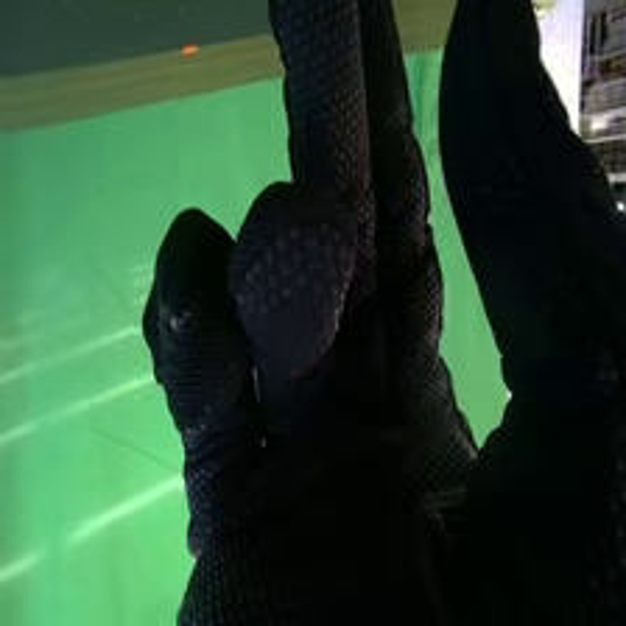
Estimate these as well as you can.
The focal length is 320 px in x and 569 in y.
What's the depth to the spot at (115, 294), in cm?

66.3 cm

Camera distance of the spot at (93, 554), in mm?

688 mm

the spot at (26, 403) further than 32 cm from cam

yes

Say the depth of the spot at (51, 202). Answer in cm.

61.5 cm

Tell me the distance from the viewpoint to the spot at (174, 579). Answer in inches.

29.9 in

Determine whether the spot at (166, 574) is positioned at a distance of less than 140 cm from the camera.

yes

